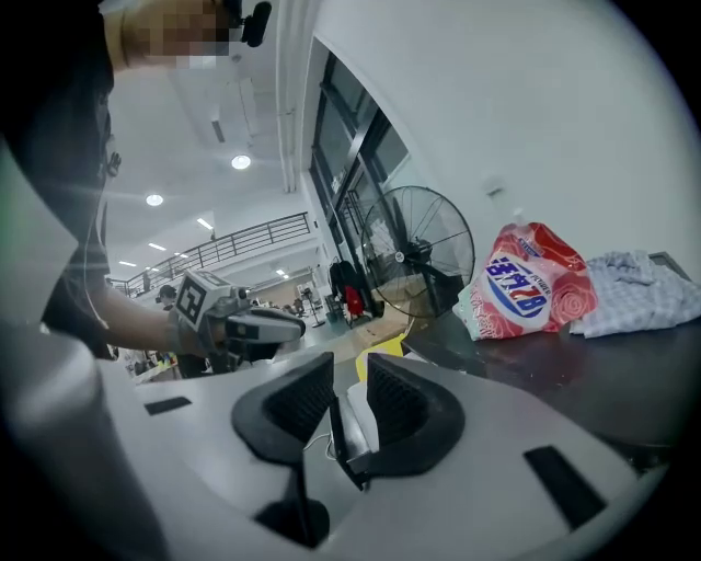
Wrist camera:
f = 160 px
What is the distance between the camera and the surface at (278, 217)? No need to be exact.
Around 5.1 m
How much depth separates the surface at (405, 195) from the surface at (302, 219)? No need to be exact.
Around 4.5 m
Looking at this photo, what's the depth of the surface at (456, 172)? No need to be exact.
Around 0.7 m
Report the depth value at the surface at (357, 165). No need to be exact.
Around 2.2 m
What's the z-distance of the surface at (284, 226) from the camera? No need to be exact.
Around 5.2 m
Depth reading at the surface at (446, 273)? No need to be exact.
Around 0.8 m
